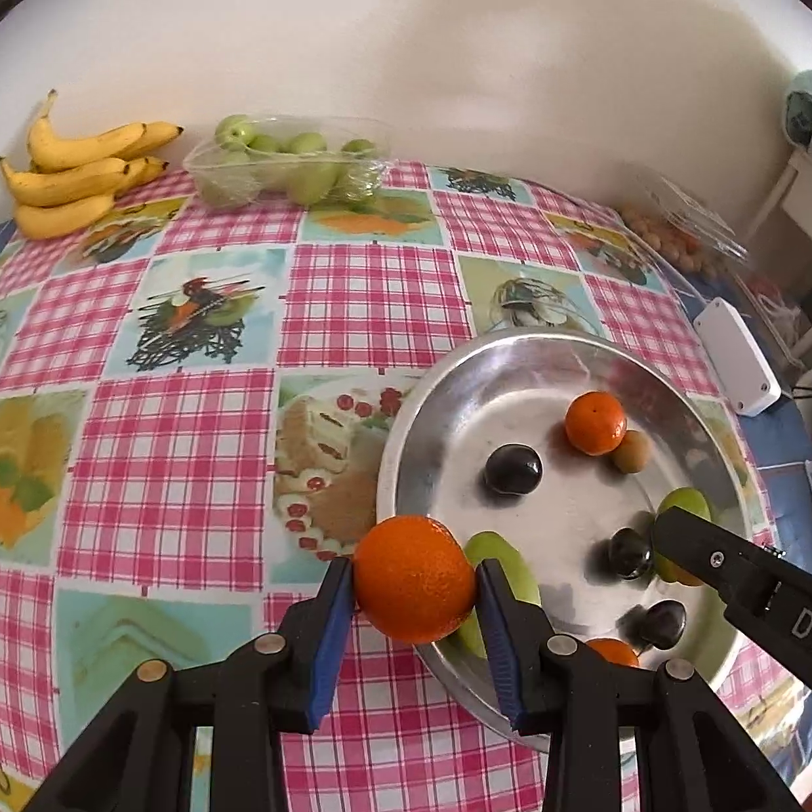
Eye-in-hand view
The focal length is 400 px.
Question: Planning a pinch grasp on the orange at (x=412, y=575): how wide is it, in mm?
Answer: 33 millimeters

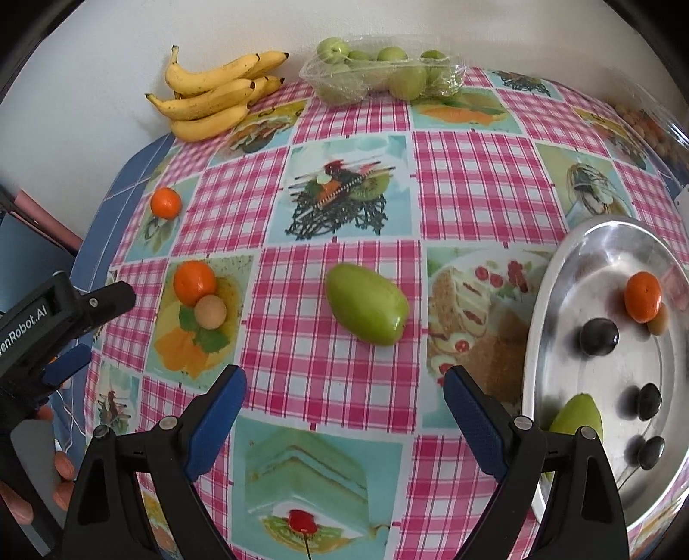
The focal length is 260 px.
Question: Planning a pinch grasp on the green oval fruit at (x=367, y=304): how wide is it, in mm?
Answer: 34 millimeters

